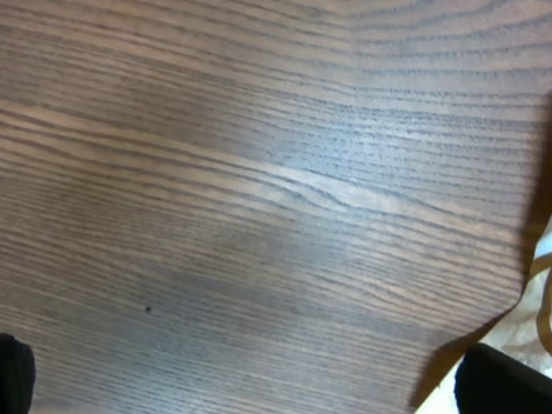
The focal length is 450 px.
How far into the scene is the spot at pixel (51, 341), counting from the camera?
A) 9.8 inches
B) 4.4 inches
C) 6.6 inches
A) 9.8 inches
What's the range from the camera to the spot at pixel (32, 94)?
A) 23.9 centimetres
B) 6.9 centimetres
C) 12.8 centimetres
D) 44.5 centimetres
A) 23.9 centimetres
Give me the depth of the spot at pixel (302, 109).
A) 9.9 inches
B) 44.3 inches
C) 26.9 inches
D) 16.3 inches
A) 9.9 inches
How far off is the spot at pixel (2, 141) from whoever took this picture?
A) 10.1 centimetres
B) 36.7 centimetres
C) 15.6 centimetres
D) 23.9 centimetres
D) 23.9 centimetres
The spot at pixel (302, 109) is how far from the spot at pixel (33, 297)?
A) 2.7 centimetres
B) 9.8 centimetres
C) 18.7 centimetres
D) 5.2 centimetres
C) 18.7 centimetres
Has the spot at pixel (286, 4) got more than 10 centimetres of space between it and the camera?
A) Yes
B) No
A) Yes
